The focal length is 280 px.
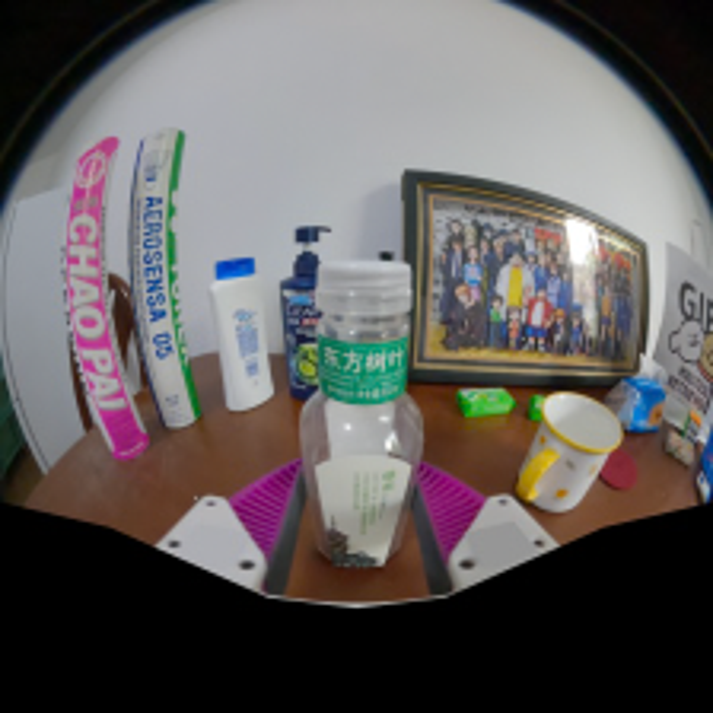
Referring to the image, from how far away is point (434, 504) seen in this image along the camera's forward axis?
0.325 ft

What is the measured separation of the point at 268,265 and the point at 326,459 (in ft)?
1.521

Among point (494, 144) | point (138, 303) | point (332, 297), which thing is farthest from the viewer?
point (494, 144)

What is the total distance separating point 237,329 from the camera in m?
0.321

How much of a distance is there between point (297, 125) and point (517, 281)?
0.498 meters

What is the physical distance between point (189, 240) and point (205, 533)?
60.2 centimetres

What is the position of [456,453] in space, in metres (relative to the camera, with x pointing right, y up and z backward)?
(0.110, -0.111, -0.285)

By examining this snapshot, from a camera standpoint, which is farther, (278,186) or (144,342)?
(278,186)

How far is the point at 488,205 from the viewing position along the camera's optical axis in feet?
1.226

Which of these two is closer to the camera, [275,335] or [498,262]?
[498,262]

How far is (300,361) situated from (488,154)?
502 mm

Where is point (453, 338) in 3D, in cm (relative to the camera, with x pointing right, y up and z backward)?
(15.1, 2.5, -42.4)

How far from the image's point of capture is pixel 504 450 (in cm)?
28.1

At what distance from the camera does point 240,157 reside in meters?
0.414

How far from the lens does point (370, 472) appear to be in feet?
0.341

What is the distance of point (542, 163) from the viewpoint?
1.168 ft

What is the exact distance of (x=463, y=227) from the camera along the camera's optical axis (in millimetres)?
389

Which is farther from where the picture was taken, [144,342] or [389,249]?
[389,249]

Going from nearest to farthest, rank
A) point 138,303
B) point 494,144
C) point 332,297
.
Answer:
point 332,297
point 138,303
point 494,144

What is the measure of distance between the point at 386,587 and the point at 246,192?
2.014 ft

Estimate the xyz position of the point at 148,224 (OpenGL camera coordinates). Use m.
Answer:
(-0.234, 0.146, -0.213)

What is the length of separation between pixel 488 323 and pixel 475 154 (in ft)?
1.062

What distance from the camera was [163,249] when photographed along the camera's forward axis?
23.8 cm
